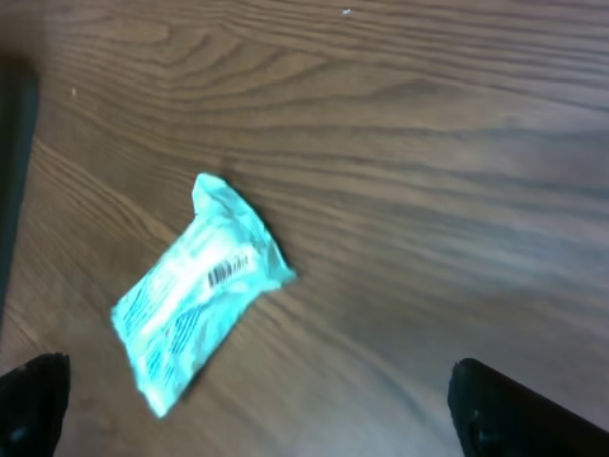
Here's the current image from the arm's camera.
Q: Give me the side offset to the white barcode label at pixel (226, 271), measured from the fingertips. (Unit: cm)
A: left by 1.7 centimeters
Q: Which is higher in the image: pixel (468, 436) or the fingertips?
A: the fingertips
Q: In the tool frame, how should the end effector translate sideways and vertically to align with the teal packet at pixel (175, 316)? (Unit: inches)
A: left by 1.8 inches / down by 2.6 inches
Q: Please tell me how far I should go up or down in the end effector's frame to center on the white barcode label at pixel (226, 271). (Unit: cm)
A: down by 3.3 centimeters
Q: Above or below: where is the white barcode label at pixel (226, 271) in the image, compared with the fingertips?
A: above
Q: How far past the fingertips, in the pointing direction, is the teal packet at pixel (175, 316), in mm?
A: 111 millimeters
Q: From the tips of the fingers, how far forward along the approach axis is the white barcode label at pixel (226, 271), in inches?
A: 4.1 inches
